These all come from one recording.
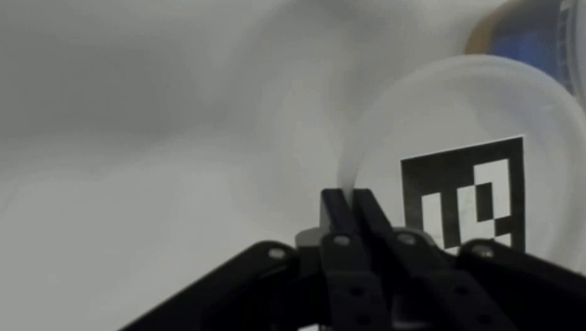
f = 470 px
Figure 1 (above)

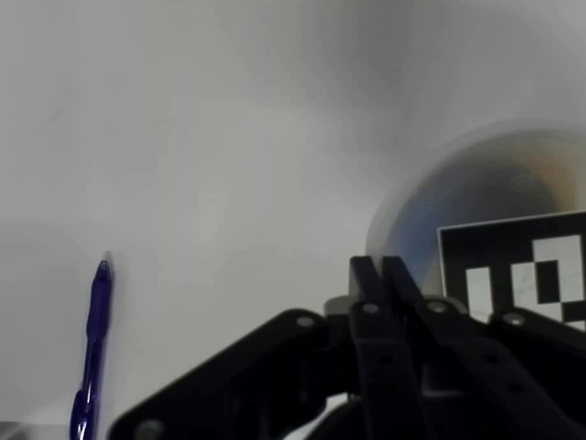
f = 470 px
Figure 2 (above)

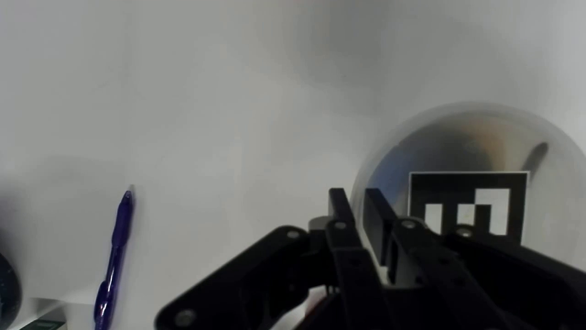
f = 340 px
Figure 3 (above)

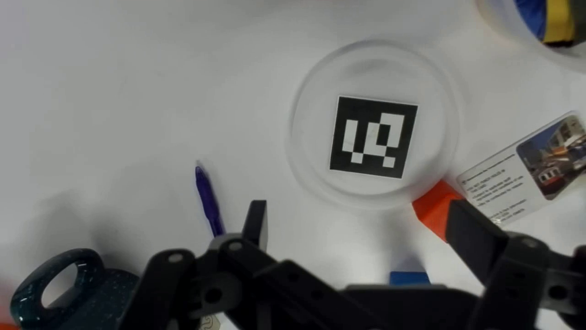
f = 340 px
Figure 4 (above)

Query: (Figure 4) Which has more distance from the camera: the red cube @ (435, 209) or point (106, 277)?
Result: point (106, 277)
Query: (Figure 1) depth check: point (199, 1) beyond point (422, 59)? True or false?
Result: false
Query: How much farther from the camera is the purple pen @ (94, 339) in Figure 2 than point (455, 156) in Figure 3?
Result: 45 millimetres
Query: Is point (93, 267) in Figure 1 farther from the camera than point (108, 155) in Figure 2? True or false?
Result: false
